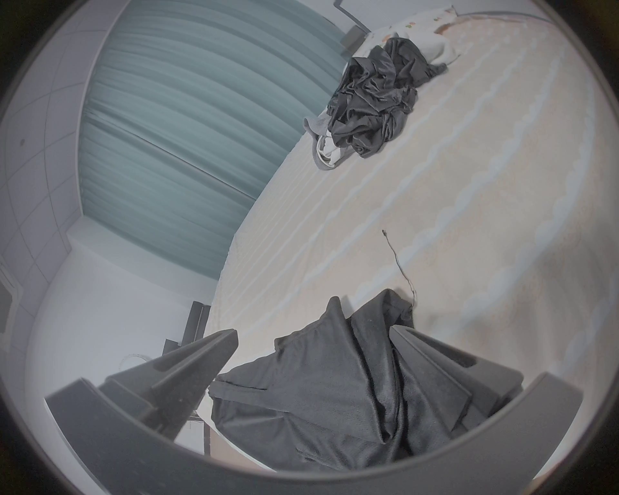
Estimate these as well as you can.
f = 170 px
The depth of the point at 349,159 is 33 cm.
From the camera, the point at 257,273 is more distant than the point at 289,297 by 20 cm.
Of the point at 220,215 and the point at 344,121, the one sitting further away is the point at 220,215.
The distance from the point at 220,215 to the point at 257,273 is 157 cm.
